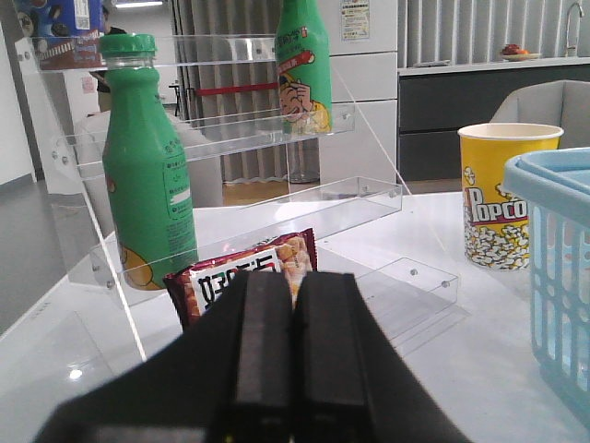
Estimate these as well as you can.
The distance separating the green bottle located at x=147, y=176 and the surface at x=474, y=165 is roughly 40.1 cm.
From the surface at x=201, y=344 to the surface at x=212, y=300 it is 28.9 cm.
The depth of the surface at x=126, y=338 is 49.9 cm.
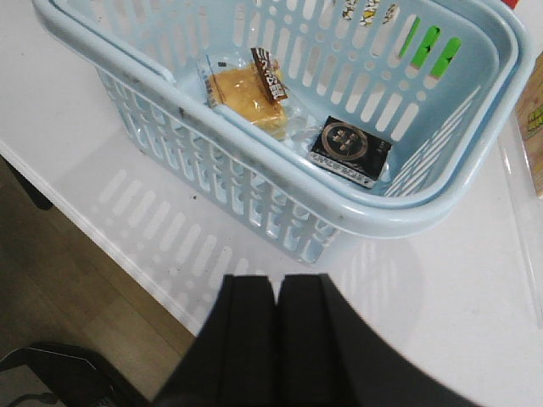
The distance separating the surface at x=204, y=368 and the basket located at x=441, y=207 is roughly 17.9 cm.
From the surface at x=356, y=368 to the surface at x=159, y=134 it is 30.8 cm.
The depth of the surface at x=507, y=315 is 39.4 cm.
